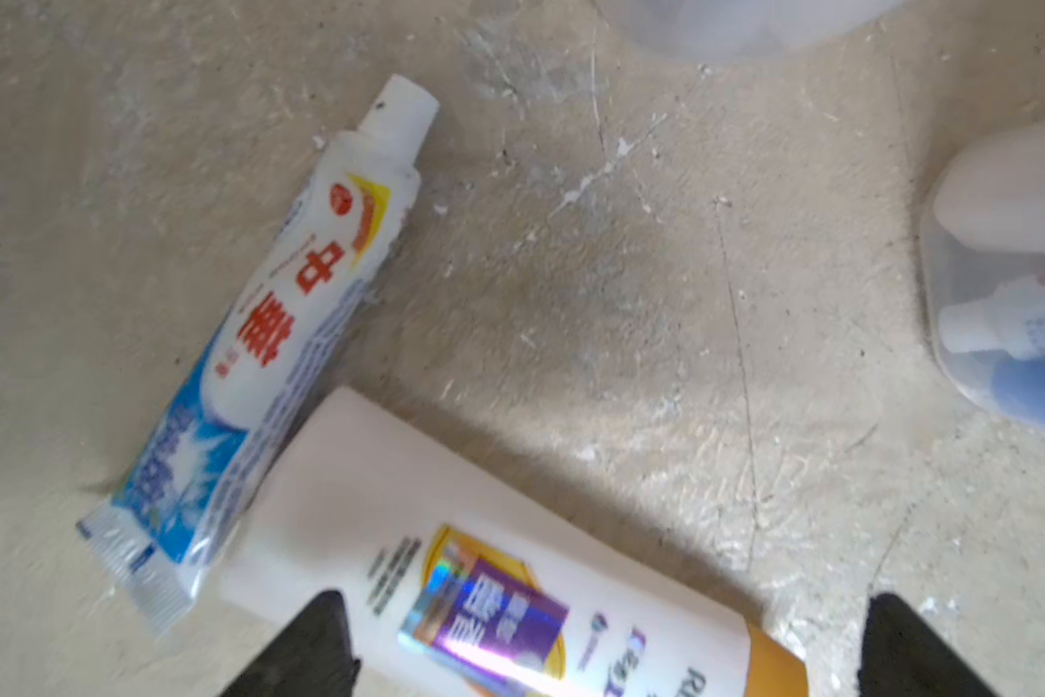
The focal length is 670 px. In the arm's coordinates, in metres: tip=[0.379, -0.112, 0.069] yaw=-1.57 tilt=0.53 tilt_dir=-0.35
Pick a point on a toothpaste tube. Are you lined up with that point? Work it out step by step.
Toothpaste tube: at (269, 352)
Where the gripper would land: (566, 529)
Gap right in the picture ≈ -0.056 m
Gap up in the picture ≈ 0.036 m
Picture right, in the arm's axes = (cos(yaw), sin(yaw)) = (cos(-1.57), sin(-1.57)) = (0.001, -1.000)
Picture up, in the arm's axes = (-sin(yaw), cos(yaw)) = (1.000, 0.001)
Move = gap right × picture right + gap up × picture up = -0.056 × (0.001, -1.000) + 0.036 × (1.000, 0.001) = (0.036, 0.056) m
Goal = tip + move = (0.379, -0.112) + (0.036, 0.056) = (0.415, -0.056) m
Length of the move = √(0.036² + 0.056²) = 0.067 m
Lined up (within 0.02 m)? 0.067 ≥ 0.02, so no
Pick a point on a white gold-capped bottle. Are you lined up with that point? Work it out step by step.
White gold-capped bottle: at (516, 619)
Where the gripper would land: (566, 529)
Gap right in the picture ≈ -0.011 m
Gap up in the picture ≈ -0.012 m
Picture right, in the arm's axes = (cos(yaw), sin(yaw)) = (cos(-1.57), sin(-1.57)) = (0.001, -1.000)
Picture up, in the arm's axes = (-sin(yaw), cos(yaw)) = (1.000, 0.001)
Move = gap right × picture right + gap up × picture up = -0.011 × (0.001, -1.000) + (-0.012) × (1.000, 0.001) = (-0.012, 0.011) m
Goal = tip + move = (0.379, -0.112) + (-0.012, 0.011) = (0.367, -0.101) m
Length of the move = √((-0.012)² + 0.011²) = 0.016 m
Lined up (within 0.02 m)? 0.016 < 0.02, so yes
